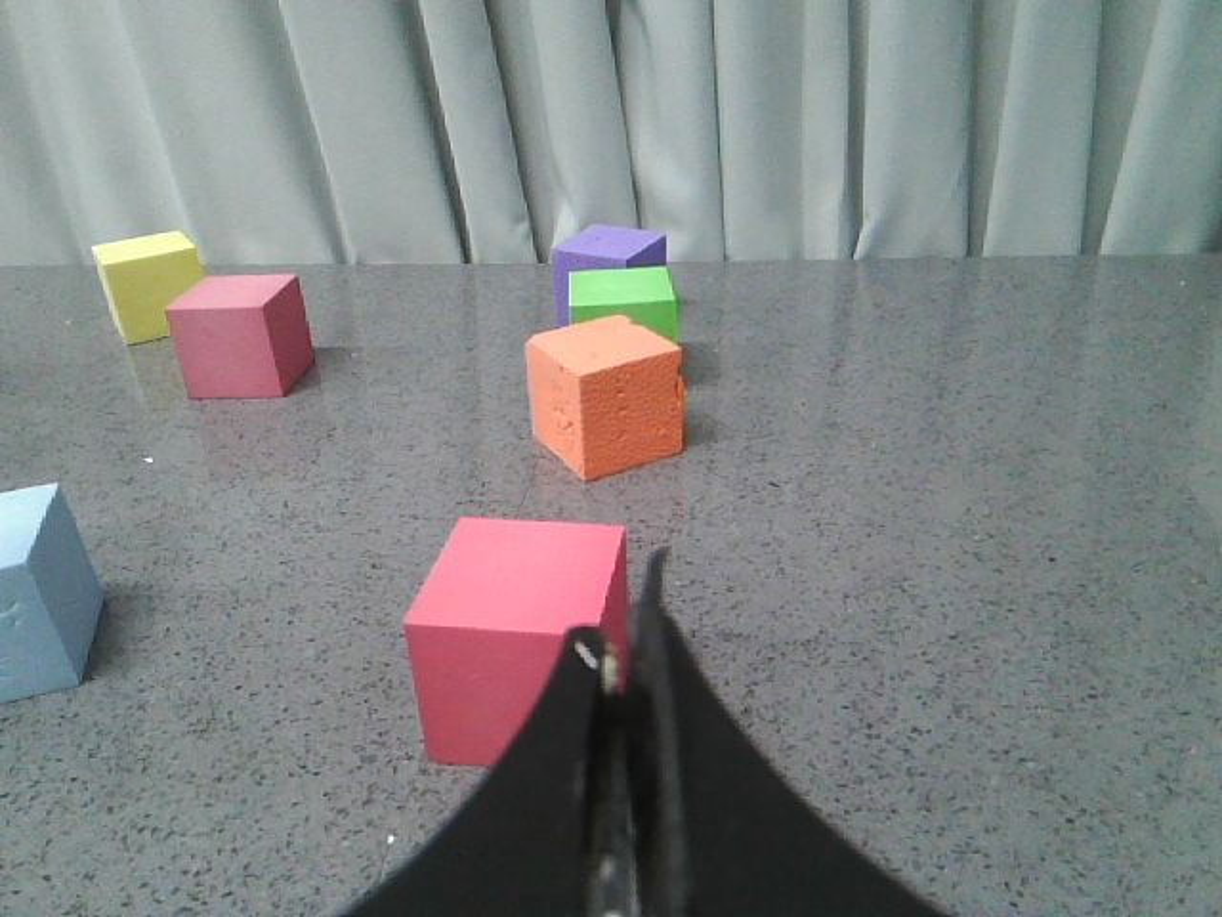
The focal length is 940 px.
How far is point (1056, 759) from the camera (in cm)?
30.9
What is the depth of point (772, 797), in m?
0.08
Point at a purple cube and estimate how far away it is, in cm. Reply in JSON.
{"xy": [600, 247], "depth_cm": 63.4}
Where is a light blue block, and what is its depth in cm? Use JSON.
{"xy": [48, 581], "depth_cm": 35.5}
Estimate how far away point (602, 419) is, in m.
0.47
